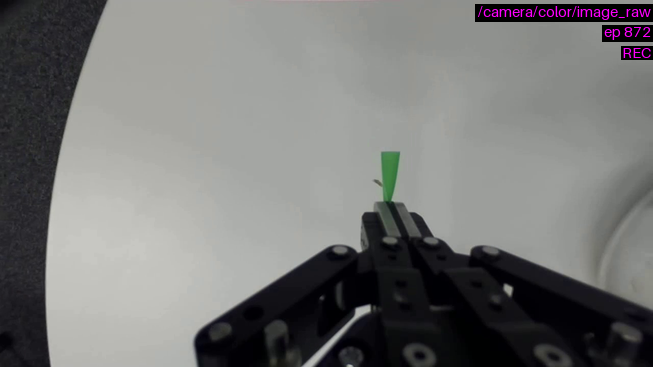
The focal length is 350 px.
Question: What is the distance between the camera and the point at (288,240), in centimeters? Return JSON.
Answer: {"value_cm": 25.3}

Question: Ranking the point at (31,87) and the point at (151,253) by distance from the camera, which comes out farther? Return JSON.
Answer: {"value": "point at (31,87)"}

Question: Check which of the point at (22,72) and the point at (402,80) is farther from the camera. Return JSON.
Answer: {"value": "point at (22,72)"}

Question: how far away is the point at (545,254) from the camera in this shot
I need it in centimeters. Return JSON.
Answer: {"value_cm": 23.0}

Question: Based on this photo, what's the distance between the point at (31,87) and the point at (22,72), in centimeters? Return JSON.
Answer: {"value_cm": 4.8}

